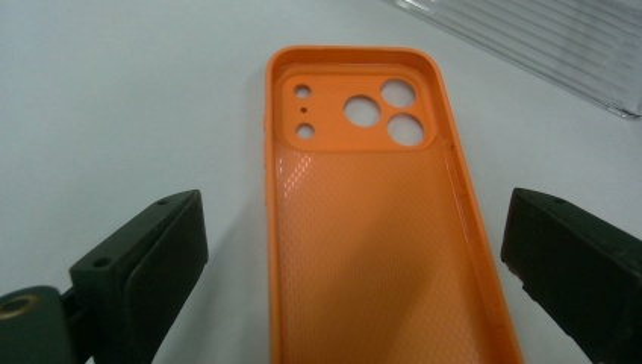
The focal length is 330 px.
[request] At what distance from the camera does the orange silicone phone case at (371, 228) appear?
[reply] 0.122 meters or so.
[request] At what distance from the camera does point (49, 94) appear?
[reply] 0.133 meters or so.
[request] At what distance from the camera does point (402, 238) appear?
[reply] 0.121 meters or so.
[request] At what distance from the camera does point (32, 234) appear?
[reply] 0.109 meters or so.
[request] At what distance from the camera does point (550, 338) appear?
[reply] 0.112 meters or so.
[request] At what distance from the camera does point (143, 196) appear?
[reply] 0.119 meters or so.
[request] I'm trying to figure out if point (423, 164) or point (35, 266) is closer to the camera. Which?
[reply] It looks like point (35, 266) is nearer.
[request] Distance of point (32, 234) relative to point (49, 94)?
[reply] Looks like 0.060 meters.
